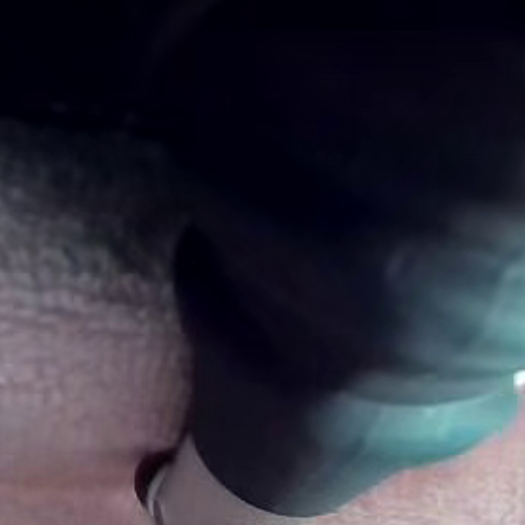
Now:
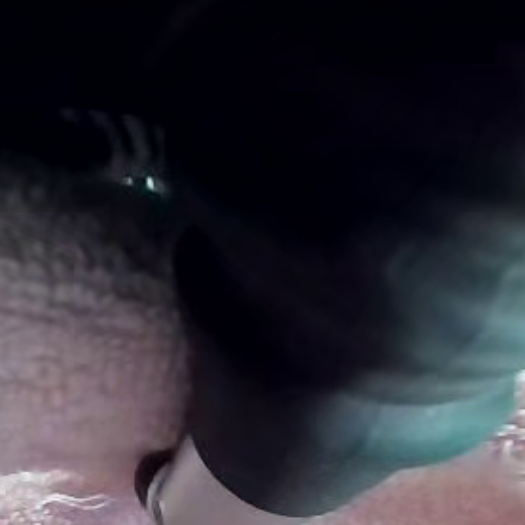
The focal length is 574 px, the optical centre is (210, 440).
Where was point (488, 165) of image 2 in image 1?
on the gripper
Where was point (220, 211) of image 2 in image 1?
on the gripper
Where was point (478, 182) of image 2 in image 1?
on the gripper
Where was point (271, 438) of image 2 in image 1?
on the gripper
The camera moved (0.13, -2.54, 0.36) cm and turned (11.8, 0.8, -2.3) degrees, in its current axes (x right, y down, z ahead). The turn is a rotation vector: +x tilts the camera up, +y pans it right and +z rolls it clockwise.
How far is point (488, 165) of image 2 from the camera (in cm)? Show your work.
Same point in image 1: it moves with the camera, so can't triangulate
Depth by eye: about 4.9 cm
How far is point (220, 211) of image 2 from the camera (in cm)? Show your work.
Same point in image 1: it moves with the camera, so can't triangulate
Depth by eye: about 6.7 cm
